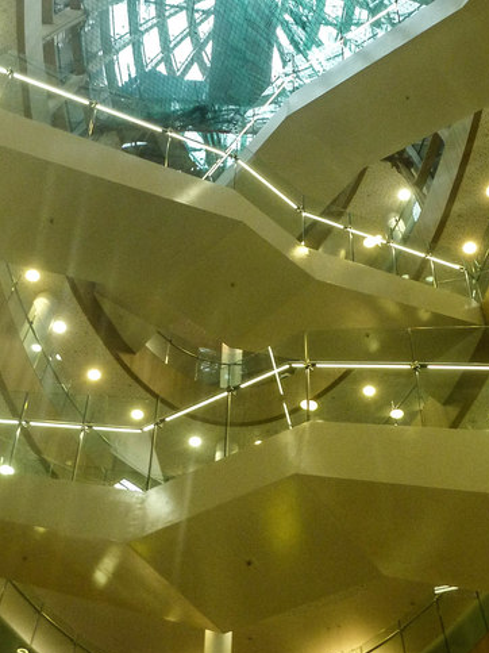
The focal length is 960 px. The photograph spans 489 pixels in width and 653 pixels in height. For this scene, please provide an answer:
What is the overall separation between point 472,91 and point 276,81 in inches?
168

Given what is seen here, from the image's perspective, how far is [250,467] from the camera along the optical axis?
9.69 meters

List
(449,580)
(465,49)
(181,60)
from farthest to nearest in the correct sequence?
(181,60) > (465,49) > (449,580)

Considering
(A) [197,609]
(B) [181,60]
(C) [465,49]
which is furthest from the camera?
(B) [181,60]

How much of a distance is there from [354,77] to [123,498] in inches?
304

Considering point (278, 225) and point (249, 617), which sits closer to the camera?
point (249, 617)

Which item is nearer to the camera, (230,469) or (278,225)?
(230,469)

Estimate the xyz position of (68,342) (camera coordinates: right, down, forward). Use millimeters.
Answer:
(-3758, 339, 20514)

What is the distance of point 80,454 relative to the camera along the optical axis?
11472mm

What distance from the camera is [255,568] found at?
10435 millimetres

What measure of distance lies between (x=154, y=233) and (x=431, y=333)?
4524mm

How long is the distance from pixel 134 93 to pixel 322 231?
13.6m

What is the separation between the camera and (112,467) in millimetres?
11360

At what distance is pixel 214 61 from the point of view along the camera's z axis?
27926 mm

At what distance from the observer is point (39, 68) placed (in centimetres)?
1322

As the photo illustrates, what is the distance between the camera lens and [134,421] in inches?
449

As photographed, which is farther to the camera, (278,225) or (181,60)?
(181,60)

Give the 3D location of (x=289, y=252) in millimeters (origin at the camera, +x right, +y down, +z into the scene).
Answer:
(684, -1122, 14382)

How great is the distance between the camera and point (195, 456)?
10.5 meters

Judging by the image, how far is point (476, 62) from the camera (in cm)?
1444

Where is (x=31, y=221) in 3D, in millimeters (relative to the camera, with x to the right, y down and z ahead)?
(-2805, -1394, 12648)

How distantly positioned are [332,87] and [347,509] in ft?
26.6

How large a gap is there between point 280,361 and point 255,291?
4088 millimetres
